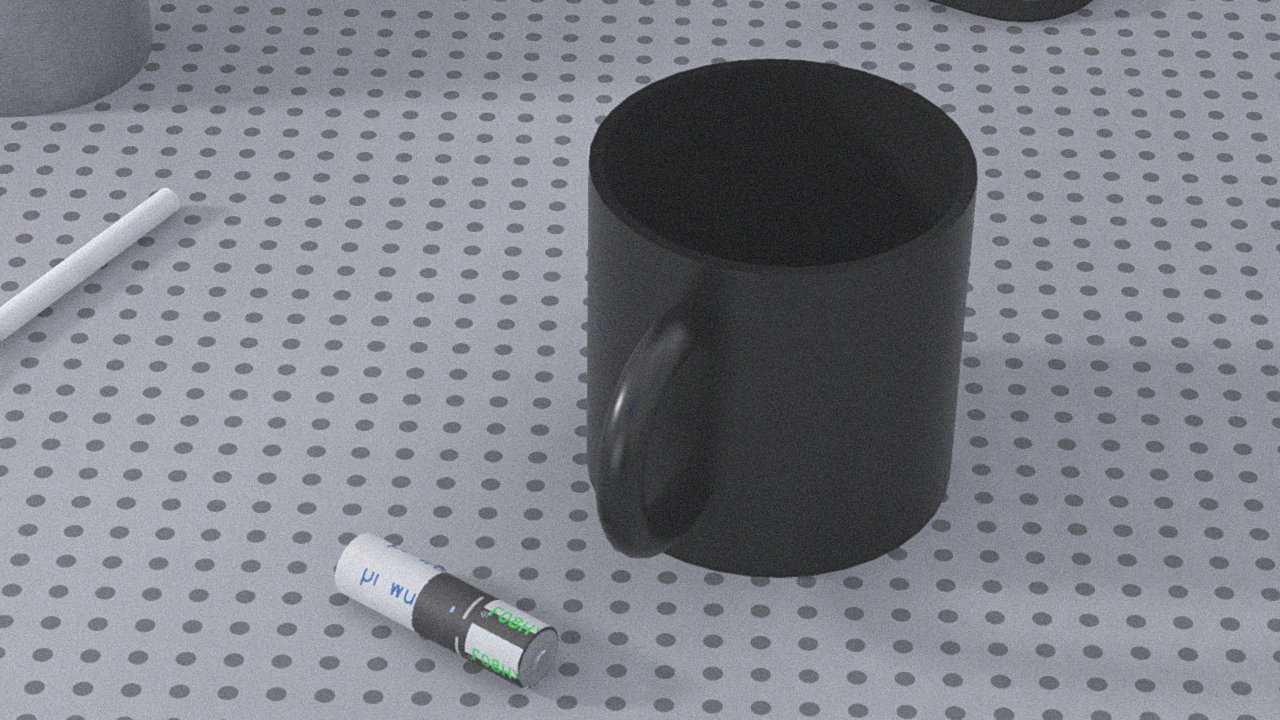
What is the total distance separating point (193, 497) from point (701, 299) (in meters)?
0.13

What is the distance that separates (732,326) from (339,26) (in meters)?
0.26

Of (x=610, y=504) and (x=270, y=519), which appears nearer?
(x=610, y=504)

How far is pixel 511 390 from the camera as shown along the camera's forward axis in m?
0.77

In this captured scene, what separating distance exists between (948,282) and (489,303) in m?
0.14

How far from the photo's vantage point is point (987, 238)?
32.31 inches

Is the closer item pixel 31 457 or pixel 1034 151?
pixel 31 457

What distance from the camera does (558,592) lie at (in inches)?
28.02

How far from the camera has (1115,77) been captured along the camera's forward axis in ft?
2.89

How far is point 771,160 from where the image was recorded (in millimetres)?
746

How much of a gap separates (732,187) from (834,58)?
147 millimetres

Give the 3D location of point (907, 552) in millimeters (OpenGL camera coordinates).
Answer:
(59, -42, -724)

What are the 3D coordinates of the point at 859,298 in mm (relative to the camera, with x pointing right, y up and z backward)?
(45, 13, -674)

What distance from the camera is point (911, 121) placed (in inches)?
28.49

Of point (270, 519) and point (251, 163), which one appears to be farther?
point (251, 163)

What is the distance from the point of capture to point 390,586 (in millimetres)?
695

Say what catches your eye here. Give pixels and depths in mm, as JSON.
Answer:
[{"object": "battery", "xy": [447, 610], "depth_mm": 688}]

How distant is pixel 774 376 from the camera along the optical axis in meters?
0.68
